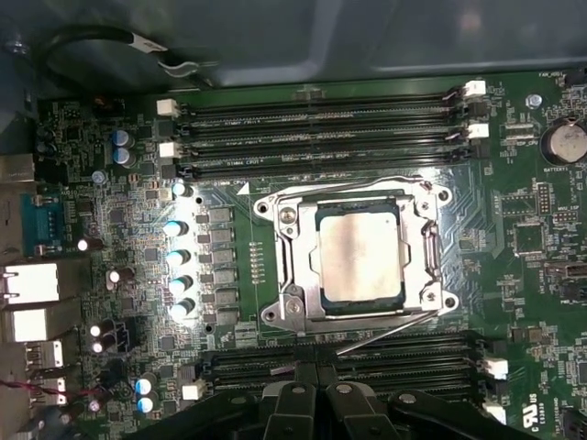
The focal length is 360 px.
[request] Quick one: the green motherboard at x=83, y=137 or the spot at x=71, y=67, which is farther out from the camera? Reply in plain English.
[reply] Ranking the spot at x=71, y=67 and the green motherboard at x=83, y=137 by depth, the farther comes out as the green motherboard at x=83, y=137.
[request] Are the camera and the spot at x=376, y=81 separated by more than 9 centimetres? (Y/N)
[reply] Y.
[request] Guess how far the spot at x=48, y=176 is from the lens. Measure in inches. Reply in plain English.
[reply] The camera is separated from the spot at x=48, y=176 by 6.8 inches.
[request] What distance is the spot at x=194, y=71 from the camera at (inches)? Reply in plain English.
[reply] Measured from the camera, the spot at x=194, y=71 is 6.8 inches away.
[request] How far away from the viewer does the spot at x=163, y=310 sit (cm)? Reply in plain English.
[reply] Seen from the camera, the spot at x=163, y=310 lies at a depth of 18.9 centimetres.
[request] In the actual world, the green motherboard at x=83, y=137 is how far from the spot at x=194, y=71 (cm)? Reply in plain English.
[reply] In the real scene, the green motherboard at x=83, y=137 and the spot at x=194, y=71 are separated by 7.0 centimetres, point to point.
